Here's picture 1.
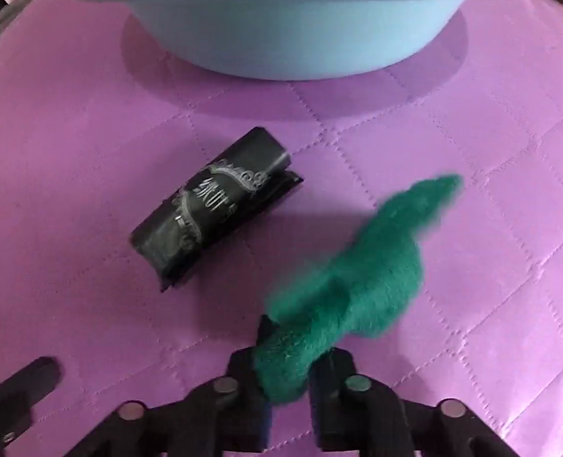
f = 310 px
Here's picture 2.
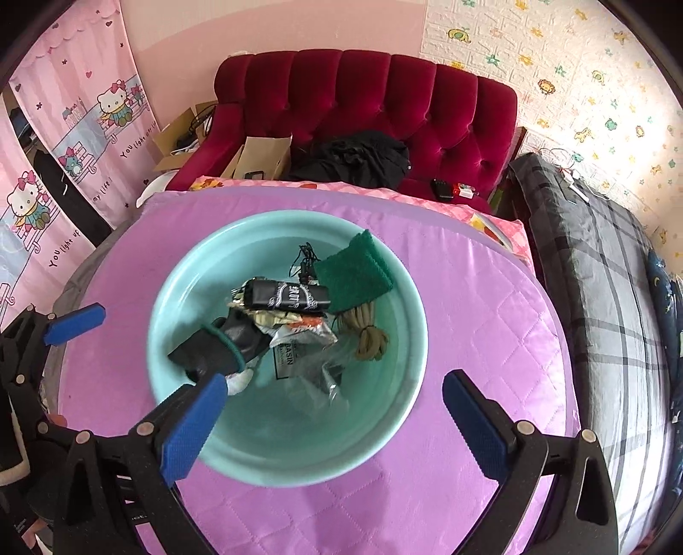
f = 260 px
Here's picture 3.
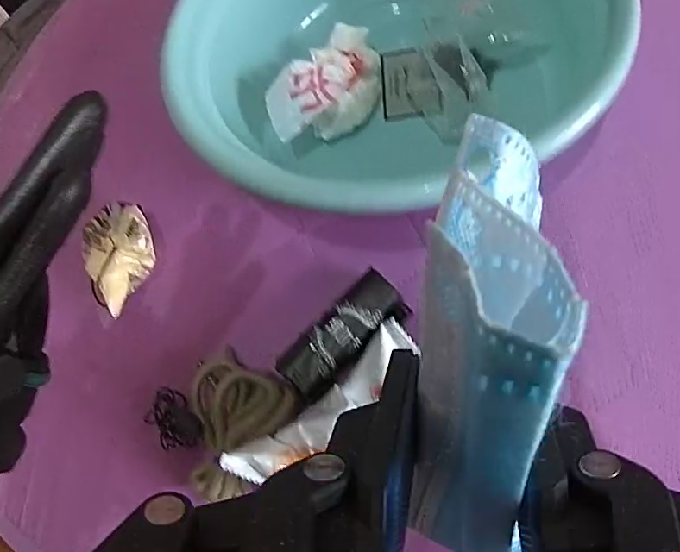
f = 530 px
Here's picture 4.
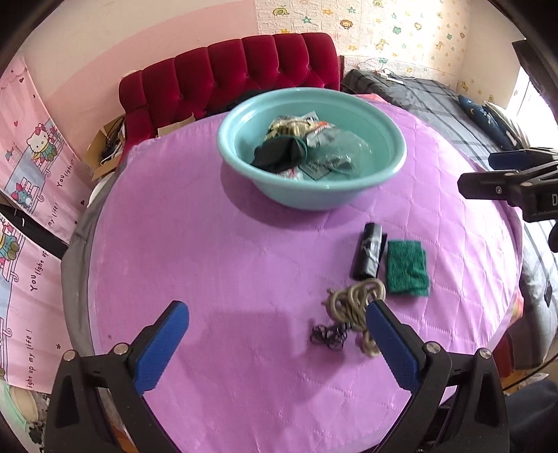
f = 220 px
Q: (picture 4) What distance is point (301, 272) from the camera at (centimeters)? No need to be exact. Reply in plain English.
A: Relative to the camera, point (301, 272) sits at a depth of 26 cm.
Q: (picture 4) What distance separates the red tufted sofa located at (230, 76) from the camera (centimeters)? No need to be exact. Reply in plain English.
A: The distance between the lens and the red tufted sofa located at (230, 76) is 84 cm.
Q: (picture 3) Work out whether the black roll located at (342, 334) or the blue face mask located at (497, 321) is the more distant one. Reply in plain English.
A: Of the pair the black roll located at (342, 334) and the blue face mask located at (497, 321), the one farther out is the black roll.
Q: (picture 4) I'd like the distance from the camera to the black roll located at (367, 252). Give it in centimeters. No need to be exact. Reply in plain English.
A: Seen from the camera, the black roll located at (367, 252) lies at a depth of 24 cm.
